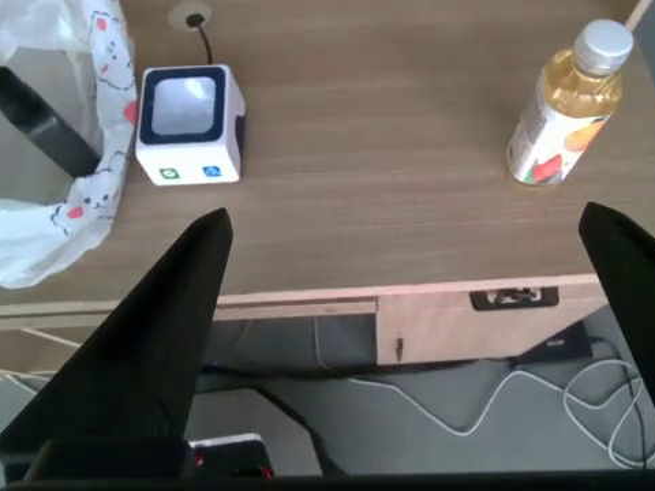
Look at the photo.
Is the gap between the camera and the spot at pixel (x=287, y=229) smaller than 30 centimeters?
no
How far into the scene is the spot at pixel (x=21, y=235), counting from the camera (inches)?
Maybe 16.7 inches.
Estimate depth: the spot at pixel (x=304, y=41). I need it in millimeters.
That's 578 millimeters.
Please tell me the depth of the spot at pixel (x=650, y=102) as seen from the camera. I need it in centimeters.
The depth is 49.9 centimeters.
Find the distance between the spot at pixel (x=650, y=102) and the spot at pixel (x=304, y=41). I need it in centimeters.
42.9 centimeters
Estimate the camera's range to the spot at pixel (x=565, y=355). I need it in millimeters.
1034 millimeters from the camera.
